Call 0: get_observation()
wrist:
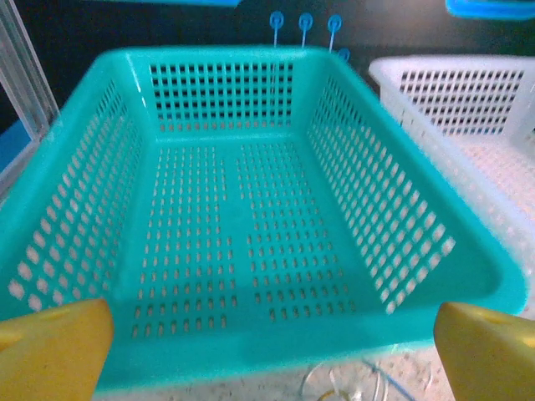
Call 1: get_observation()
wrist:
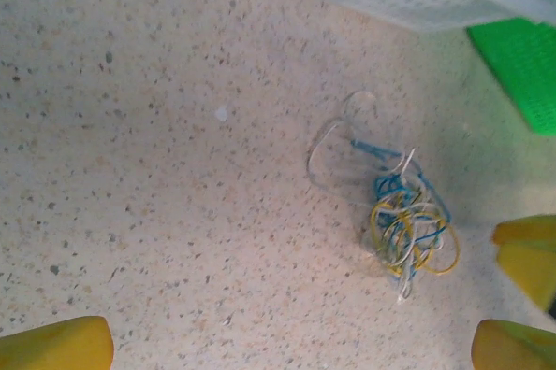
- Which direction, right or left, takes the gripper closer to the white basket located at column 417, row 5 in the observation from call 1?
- Right
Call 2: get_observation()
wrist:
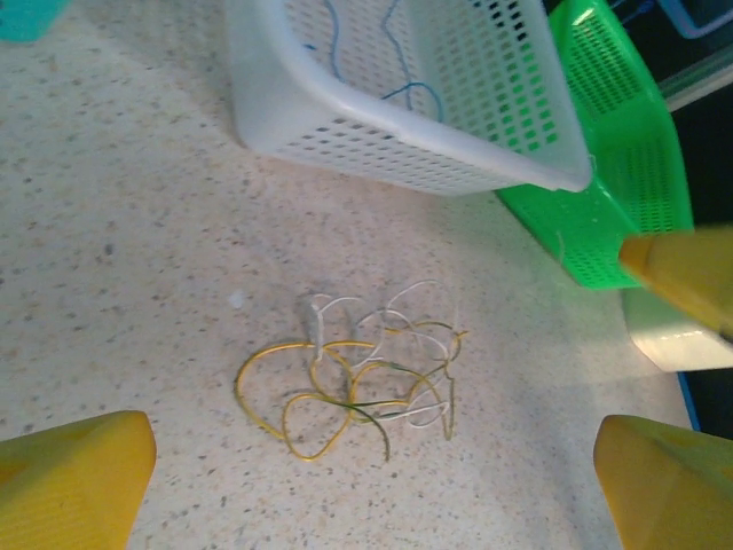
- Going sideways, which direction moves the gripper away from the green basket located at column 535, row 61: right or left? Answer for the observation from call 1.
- Left
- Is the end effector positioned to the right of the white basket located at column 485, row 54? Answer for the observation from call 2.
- No
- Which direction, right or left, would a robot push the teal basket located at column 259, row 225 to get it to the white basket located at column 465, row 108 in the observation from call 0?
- Right
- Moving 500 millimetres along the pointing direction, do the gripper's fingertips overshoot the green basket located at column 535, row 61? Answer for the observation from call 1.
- Yes
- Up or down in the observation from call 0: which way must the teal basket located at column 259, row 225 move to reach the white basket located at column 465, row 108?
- Up
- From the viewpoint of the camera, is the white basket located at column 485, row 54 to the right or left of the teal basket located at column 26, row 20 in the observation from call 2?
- Right
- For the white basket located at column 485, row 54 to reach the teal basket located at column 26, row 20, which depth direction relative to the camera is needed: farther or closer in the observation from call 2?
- Closer
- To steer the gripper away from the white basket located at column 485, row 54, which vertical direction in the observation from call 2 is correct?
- Down
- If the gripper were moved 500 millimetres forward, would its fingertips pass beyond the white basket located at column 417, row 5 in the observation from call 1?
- Yes
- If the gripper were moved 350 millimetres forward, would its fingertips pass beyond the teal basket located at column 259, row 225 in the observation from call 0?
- Yes
